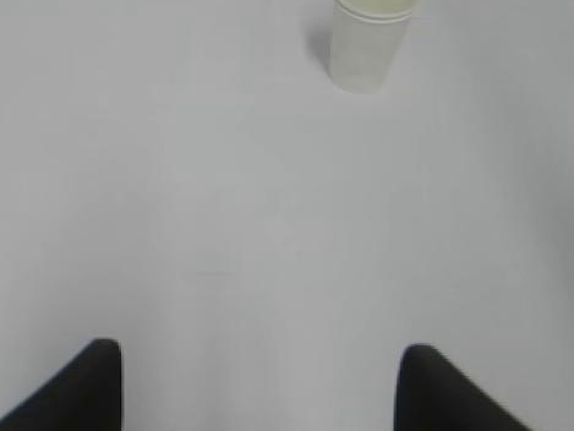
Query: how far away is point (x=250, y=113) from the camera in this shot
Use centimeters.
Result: 51.1
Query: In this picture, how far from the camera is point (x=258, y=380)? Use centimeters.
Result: 36.2
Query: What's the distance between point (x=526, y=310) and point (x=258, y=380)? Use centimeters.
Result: 18.6
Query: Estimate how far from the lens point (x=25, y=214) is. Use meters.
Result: 0.421
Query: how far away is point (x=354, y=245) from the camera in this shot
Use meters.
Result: 0.433
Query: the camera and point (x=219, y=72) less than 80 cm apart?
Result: yes
